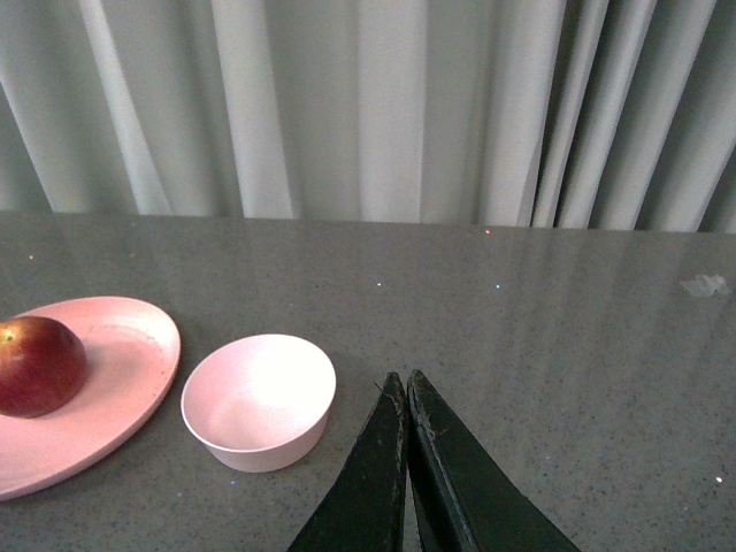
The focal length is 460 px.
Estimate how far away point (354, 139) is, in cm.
65.6
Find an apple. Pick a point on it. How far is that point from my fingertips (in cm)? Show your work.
Where the fingertips would meet: pixel (404, 384), depth ≈ 10.0 cm
Apple: pixel (44, 370), depth ≈ 37.0 cm
Ahead = object depth - fingertip depth = 37.0 - 10.0 = 27.0 cm
Right of the fingertips ≈ -27.3 cm
Down from the fingertips ≈ 5.1 cm
Straight-line distance = √(ahead² + right² + down²) = √(27.0² + (-27.3)² + 5.1²) = 38.7 cm
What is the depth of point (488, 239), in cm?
66.3
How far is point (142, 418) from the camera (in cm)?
36.5
